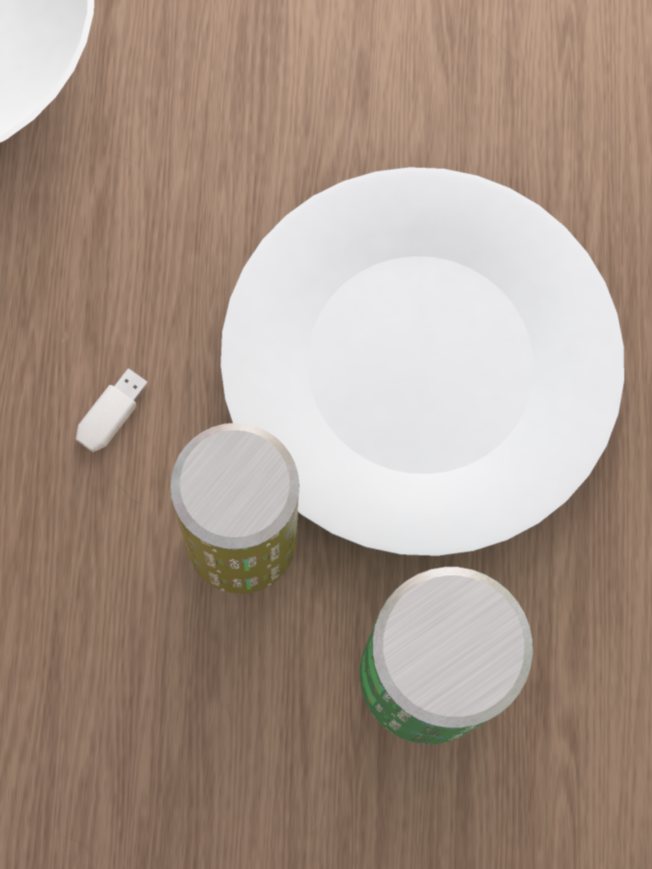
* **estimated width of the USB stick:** 17 mm
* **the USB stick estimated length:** 44 mm
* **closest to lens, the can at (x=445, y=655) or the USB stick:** the can
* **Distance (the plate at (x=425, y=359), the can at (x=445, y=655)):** 199 mm
